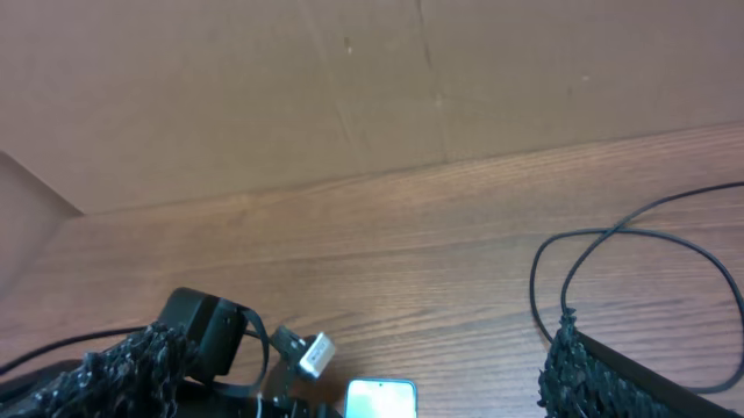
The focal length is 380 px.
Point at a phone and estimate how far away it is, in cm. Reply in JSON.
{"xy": [380, 398], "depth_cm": 41.7}
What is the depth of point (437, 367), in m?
0.422
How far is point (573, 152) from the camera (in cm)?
55.8
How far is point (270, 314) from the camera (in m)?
0.535
